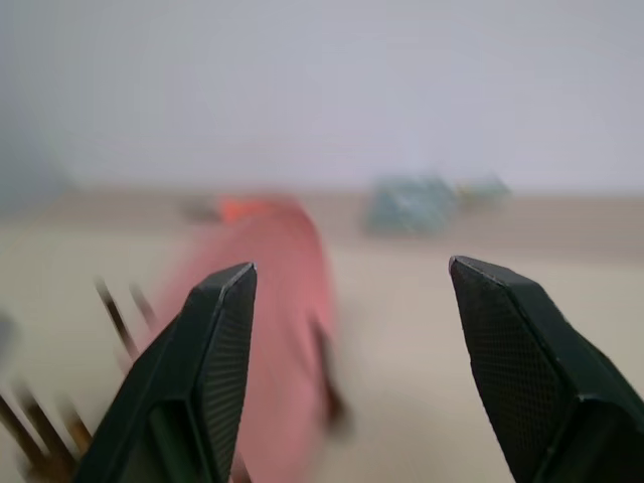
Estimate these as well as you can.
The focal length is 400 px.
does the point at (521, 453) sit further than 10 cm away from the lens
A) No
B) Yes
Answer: A
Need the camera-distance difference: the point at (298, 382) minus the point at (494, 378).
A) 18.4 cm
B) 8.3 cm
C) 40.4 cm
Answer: A
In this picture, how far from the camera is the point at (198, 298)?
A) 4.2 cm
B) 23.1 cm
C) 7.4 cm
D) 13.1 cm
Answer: C
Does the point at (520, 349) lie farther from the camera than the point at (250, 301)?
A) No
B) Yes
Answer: A
